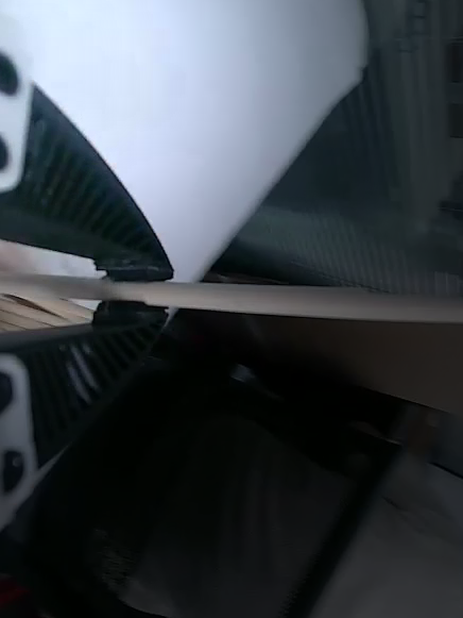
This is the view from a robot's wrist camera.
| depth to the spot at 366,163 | 34.6 inches |
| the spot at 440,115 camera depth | 29.1 inches |
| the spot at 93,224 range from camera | 3.9 inches |
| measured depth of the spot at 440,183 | 32.8 inches |
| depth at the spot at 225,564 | 27.3 inches |
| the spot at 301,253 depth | 46.9 inches |
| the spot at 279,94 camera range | 23.4 inches |
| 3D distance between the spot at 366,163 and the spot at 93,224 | 34.1 inches |
